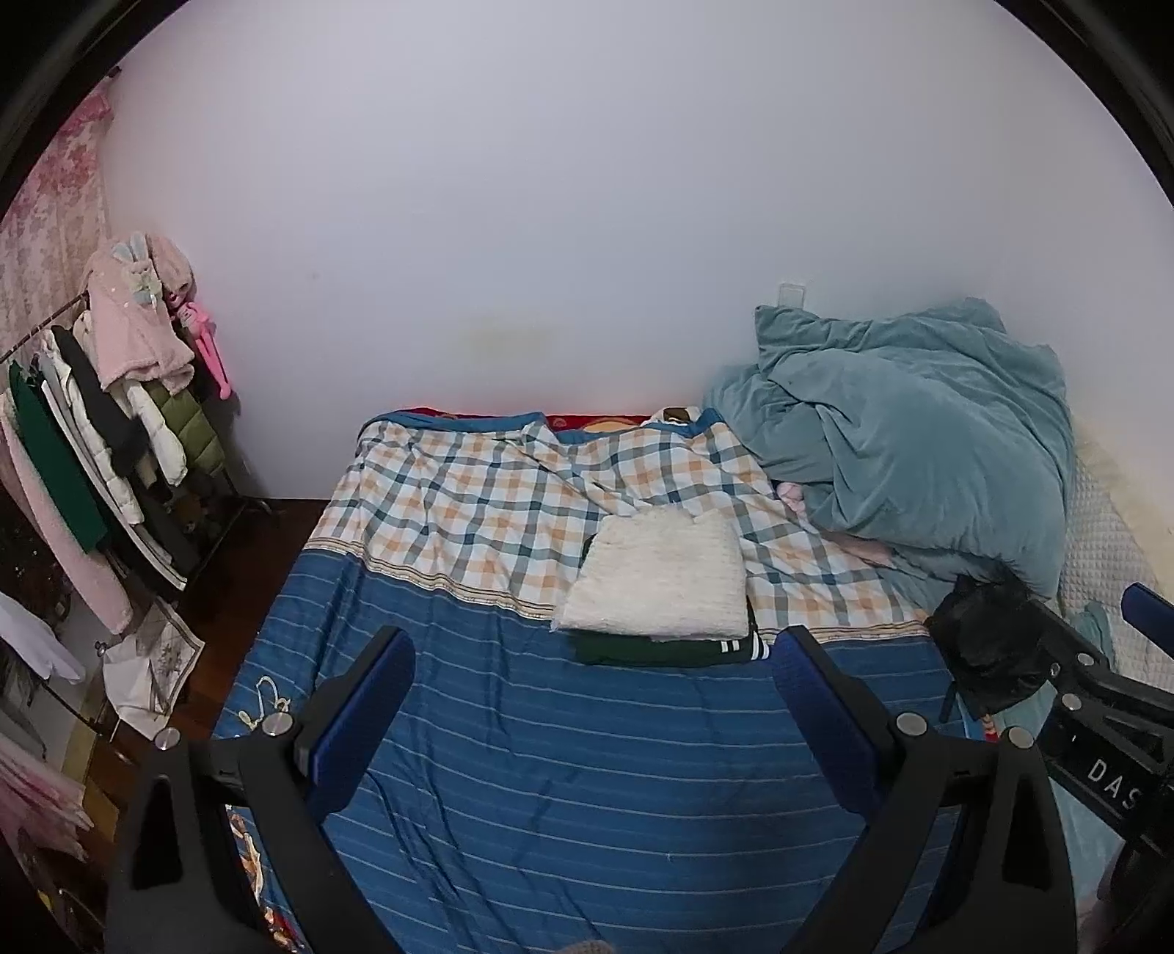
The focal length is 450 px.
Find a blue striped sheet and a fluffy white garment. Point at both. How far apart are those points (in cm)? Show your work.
Blue striped sheet: pixel (540, 800), depth ≈ 69.0 cm
Fluffy white garment: pixel (662, 571), depth ≈ 96.9 cm
Offset across the image ≈ 46.6 cm
Depth offset = 96.9 − 69.0 = 27.9 cm
Total distance = √(offset across the image² + depth offset²) = √(46.6² + 27.9²) = 54.3 cm
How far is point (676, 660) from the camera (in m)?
0.865
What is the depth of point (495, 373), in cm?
157.2
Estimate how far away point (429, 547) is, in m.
1.164
